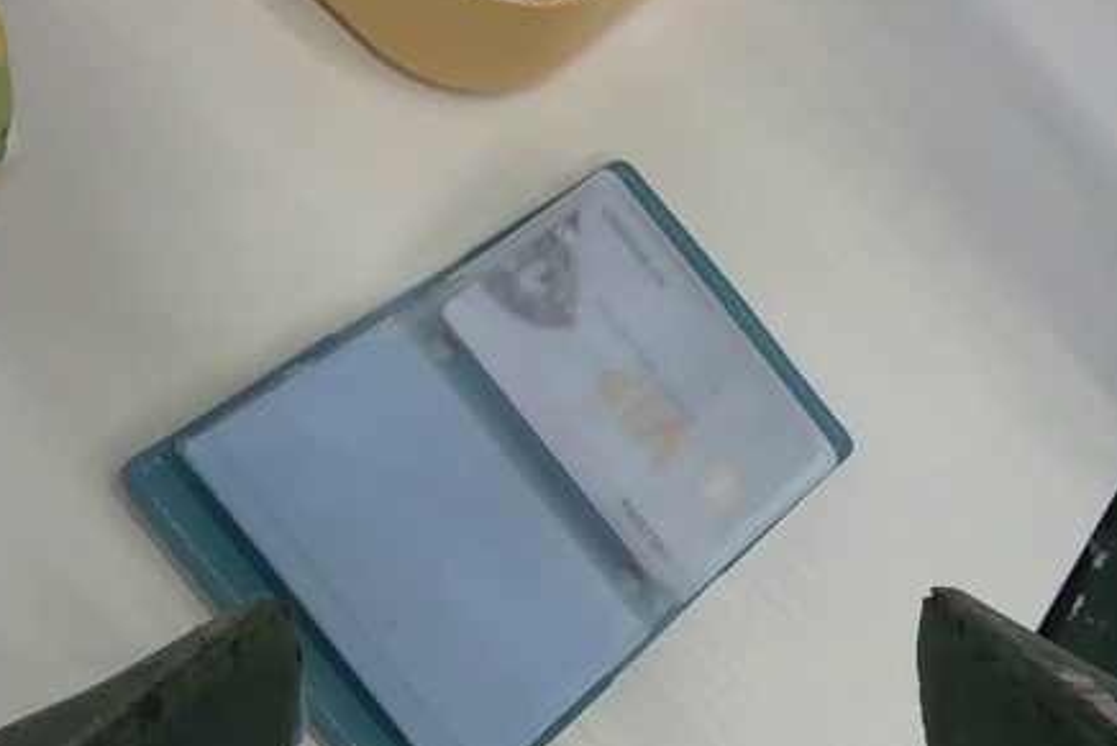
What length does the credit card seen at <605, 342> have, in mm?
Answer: 94 millimetres.
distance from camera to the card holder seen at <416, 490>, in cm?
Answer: 24.7 centimetres.
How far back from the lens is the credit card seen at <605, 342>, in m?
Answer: 0.269 metres.
